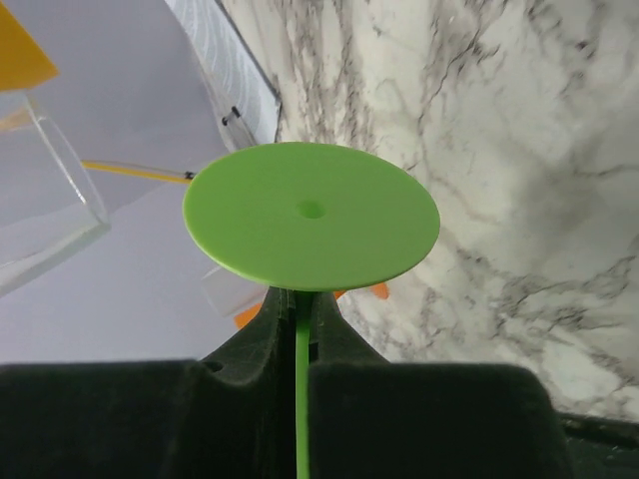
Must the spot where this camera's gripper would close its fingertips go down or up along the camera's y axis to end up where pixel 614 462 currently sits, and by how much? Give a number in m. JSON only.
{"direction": "down", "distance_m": 0.118}

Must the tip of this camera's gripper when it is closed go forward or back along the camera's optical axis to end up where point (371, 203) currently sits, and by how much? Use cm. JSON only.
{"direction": "back", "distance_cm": 3.2}

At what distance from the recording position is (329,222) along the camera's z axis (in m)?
0.11

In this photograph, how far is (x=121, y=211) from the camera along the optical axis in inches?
38.85

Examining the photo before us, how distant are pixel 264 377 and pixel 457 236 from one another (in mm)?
222

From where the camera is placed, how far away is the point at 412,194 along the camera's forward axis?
0.394ft

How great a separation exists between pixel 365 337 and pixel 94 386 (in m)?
0.72

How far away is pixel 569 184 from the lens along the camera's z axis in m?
0.16

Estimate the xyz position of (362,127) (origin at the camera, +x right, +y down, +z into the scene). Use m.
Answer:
(0.031, -0.087, 0.297)

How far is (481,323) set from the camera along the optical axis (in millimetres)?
298

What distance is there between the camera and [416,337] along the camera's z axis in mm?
460

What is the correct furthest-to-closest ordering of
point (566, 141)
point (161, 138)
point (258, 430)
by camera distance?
point (161, 138) → point (566, 141) → point (258, 430)

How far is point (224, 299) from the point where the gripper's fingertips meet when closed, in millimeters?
334

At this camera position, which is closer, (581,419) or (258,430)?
(258,430)

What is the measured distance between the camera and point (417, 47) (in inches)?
7.78

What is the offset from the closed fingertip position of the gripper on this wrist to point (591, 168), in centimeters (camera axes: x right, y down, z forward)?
(11.0, -4.8, 0.1)

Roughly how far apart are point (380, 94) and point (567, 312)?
0.17 meters

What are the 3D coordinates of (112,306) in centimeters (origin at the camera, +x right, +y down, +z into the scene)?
(-48.9, 15.0, 90.4)

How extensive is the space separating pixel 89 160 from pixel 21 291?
1.253ft

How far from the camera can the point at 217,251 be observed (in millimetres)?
96

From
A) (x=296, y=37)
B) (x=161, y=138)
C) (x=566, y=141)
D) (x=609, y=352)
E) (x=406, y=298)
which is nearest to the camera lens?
(x=566, y=141)

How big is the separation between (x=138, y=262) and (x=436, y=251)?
32.88 inches

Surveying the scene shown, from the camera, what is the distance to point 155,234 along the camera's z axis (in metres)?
0.97

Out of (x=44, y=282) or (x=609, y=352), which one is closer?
(x=609, y=352)

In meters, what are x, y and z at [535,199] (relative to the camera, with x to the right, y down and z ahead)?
(0.100, -0.020, 0.183)

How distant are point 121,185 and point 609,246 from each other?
38.39 inches

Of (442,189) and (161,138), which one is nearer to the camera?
(442,189)
